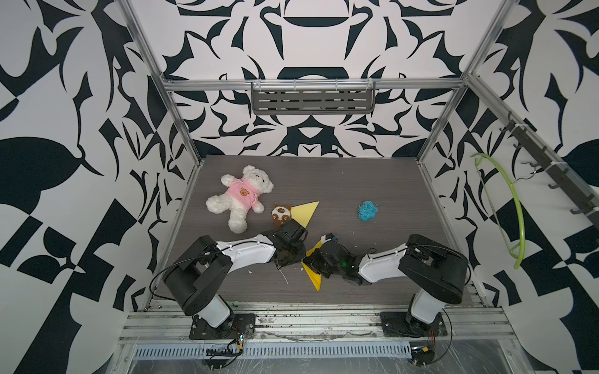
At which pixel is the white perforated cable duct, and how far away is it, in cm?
(139, 351), 71.1 cm
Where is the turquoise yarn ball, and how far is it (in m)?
(367, 211), 0.999 m
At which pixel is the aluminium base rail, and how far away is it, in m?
(275, 324), 0.763 m
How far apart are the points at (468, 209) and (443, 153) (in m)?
0.287
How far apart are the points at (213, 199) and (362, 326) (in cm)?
67.2
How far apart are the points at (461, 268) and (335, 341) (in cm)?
45.3
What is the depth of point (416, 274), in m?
0.474
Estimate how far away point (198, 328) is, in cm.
74.1
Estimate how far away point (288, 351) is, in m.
0.714
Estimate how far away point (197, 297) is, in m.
0.435
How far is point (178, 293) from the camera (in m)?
0.442
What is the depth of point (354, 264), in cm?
70.1
